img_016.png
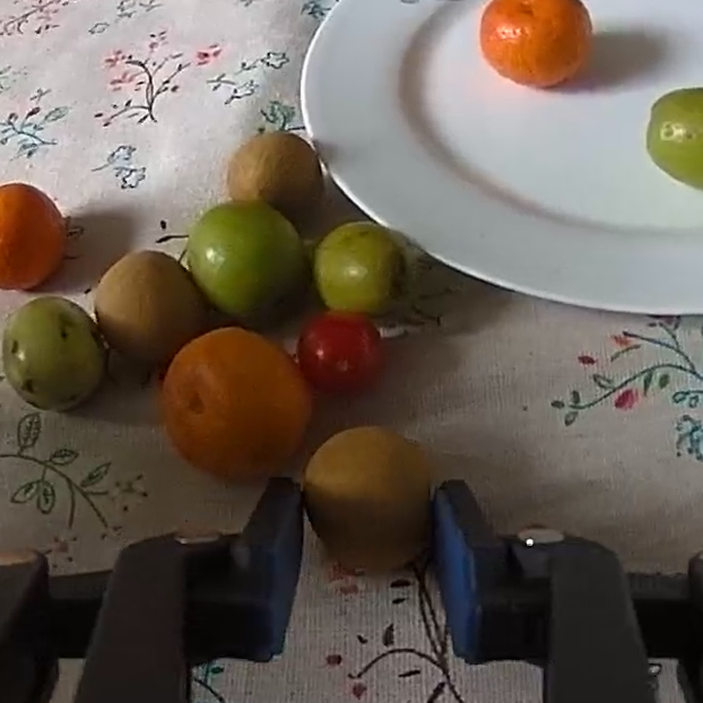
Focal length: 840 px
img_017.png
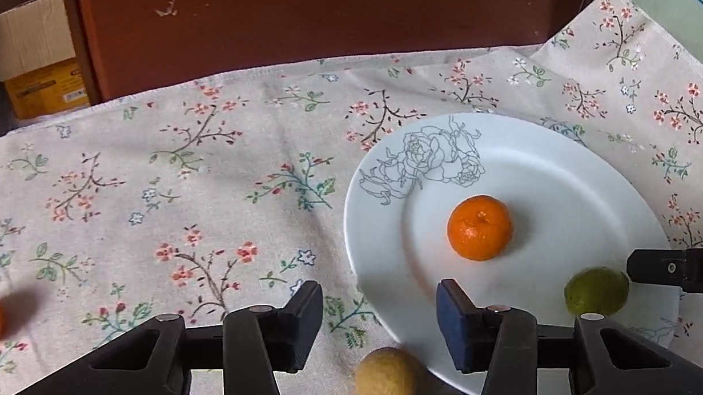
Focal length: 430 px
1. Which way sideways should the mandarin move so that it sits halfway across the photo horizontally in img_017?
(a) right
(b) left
b
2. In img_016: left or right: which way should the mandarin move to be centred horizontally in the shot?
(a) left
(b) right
a
